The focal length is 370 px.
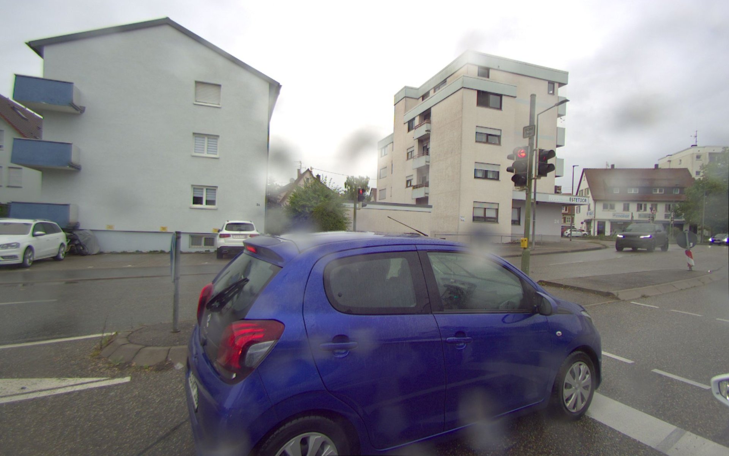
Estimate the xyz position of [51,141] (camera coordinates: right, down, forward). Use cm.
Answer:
(-1402, -379, 1660)

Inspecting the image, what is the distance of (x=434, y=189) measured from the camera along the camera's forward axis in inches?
1280

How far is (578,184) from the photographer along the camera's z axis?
7438 centimetres

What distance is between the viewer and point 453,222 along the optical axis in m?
29.6

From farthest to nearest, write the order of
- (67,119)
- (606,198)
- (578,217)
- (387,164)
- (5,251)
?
(578,217)
(606,198)
(387,164)
(67,119)
(5,251)

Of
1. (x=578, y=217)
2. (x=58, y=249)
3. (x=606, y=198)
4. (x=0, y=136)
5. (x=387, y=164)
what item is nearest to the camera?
(x=58, y=249)

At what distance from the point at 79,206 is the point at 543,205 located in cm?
3409

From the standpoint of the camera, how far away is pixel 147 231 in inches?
746

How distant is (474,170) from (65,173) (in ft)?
86.0

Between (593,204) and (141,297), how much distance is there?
72.4 metres

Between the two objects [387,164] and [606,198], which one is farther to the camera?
[606,198]

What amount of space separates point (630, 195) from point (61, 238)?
78.8 metres

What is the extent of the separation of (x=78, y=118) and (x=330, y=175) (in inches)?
480

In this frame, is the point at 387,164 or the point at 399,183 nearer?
the point at 399,183

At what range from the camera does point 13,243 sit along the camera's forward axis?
438 inches

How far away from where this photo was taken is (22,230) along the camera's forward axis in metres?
11.8

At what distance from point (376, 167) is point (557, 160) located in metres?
24.0

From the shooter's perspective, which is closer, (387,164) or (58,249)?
(58,249)

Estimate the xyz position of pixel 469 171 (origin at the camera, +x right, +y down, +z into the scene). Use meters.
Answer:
(8.11, -4.50, 29.56)

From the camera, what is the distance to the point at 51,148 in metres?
16.6

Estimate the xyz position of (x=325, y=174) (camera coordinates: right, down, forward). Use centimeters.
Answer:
(-213, -276, 1899)

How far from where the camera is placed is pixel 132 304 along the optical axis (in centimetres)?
1865

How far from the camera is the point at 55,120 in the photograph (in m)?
17.5
